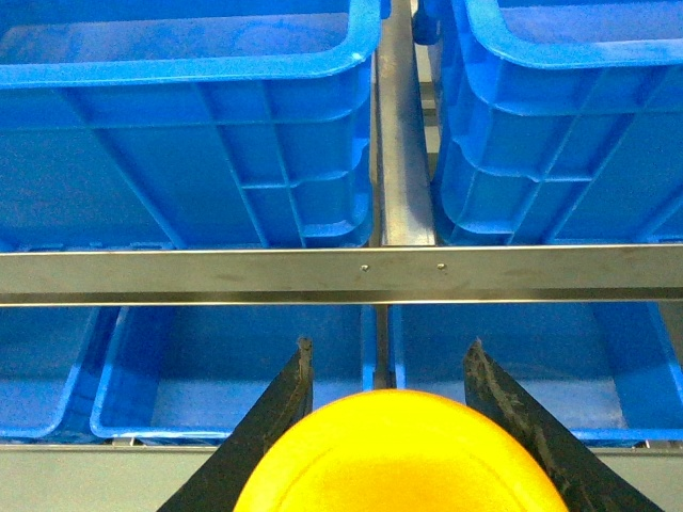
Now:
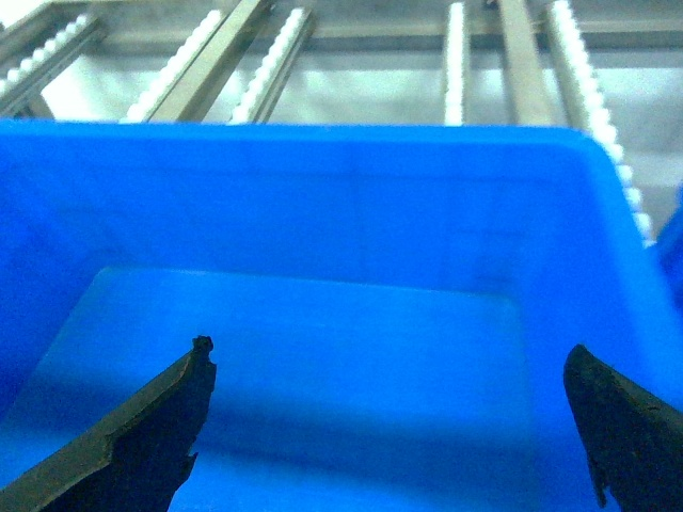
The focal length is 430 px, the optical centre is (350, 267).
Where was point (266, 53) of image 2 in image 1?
out of view
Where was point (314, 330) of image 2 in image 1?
[201, 48]
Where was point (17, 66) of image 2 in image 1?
out of view
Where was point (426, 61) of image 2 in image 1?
out of view
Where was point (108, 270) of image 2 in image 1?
[17, 28]
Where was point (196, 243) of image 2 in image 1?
out of view
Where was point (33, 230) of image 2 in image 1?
out of view
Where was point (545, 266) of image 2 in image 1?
out of view
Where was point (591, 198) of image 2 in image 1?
out of view
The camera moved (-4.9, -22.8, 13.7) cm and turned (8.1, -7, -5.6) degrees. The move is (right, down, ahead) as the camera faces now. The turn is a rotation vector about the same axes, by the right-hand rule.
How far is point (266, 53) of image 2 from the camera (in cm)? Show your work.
Match in image 1: out of view, so can't triangulate
Depth by eye ~ 77.4 cm
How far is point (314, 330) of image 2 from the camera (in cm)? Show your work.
Match in image 1: (201, 48)
Lens distortion: small
Without the rotation = (201, 48) rotated by (-8.1, 7, 5.6) degrees = (282, 115)
Parallax in y = 115 - 330 = -215 px
Pixels from centre = 115 - 267 = -152 px
Depth = (focal length * move down - pixels from centre * move ahead) / parallax = (430 * (-22.8) - (-152) * 13.7) / (-215) = (-9804 - (-2082.4)) / (-215) = -7721.6 / (-215) = 35.9 cm
